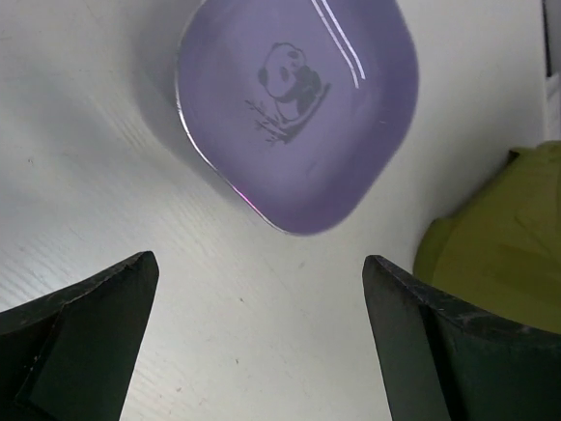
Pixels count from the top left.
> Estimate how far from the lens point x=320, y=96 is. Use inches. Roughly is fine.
~10 inches
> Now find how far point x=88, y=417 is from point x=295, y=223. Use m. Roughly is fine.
~0.15 metres
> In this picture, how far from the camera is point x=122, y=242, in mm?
~189 millimetres
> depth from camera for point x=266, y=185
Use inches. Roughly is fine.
~9 inches
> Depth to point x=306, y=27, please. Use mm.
~220 millimetres
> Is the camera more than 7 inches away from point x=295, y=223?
yes
